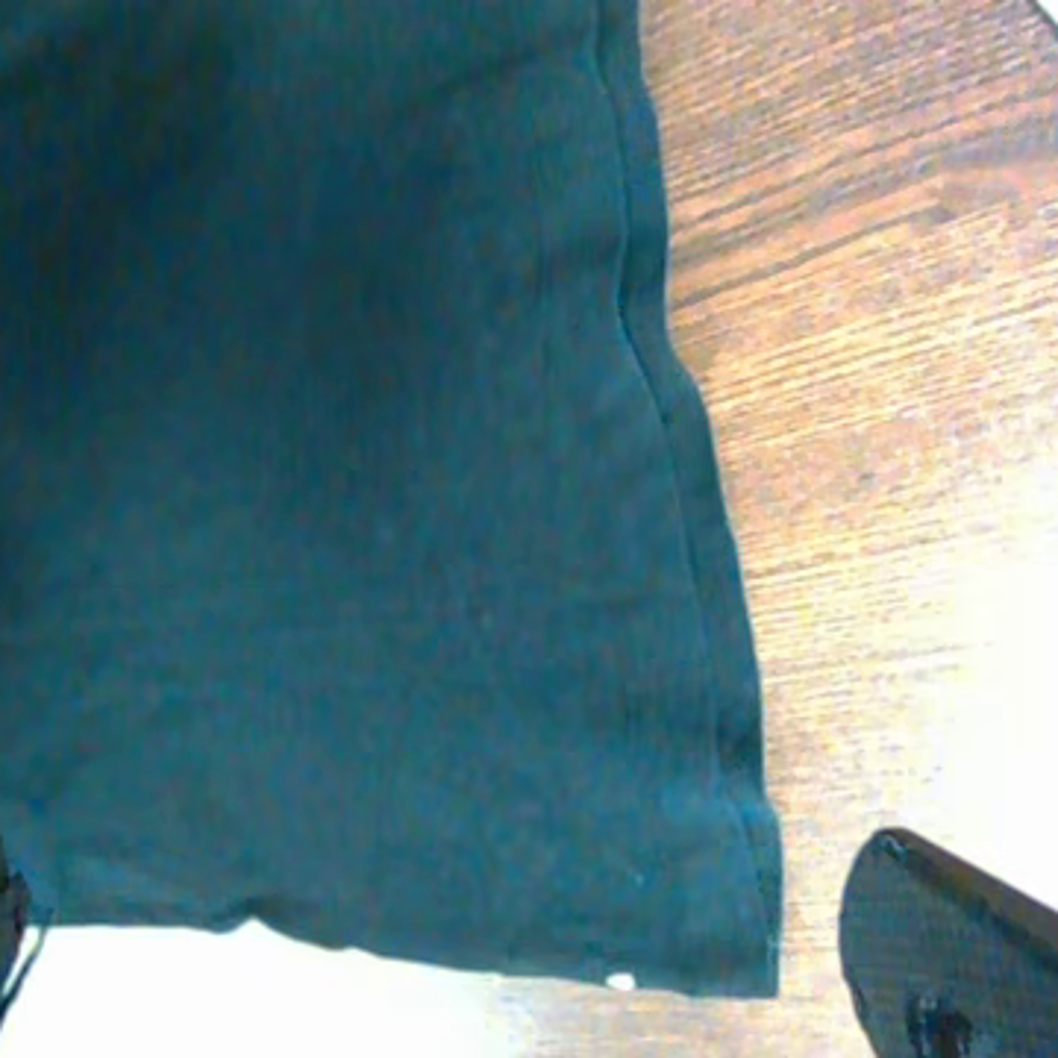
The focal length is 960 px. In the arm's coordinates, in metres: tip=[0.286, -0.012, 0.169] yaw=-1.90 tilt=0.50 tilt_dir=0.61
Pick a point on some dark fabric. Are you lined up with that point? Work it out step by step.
Dark fabric: pixel (116, 398)
Going straight down, the gripper lands at: (703, 573)
Error right in the picture ≈ -0.201 m
Error up in the picture ≈ 0.046 m
Picture right, in the arm's axes = (cos(yaw), sin(yaw)) = (cos(-1.90), sin(-1.90)) = (-0.323, -0.946)
Picture up, in the arm's axes = (-sin(yaw), cos(yaw)) = (0.946, -0.323)
Move = error right × picture right + error up × picture up = -0.201 × (-0.323, -0.946) + 0.046 × (0.946, -0.323) = (0.108, 0.175) m
New position = tip + move = (0.286, -0.012) + (0.108, 0.175) = (0.394, 0.163) m
Distance to move = √(0.108² + 0.175²) = 0.206 m
Lined up (within 0.02 m)? 0.206 ≥ 0.02, so no
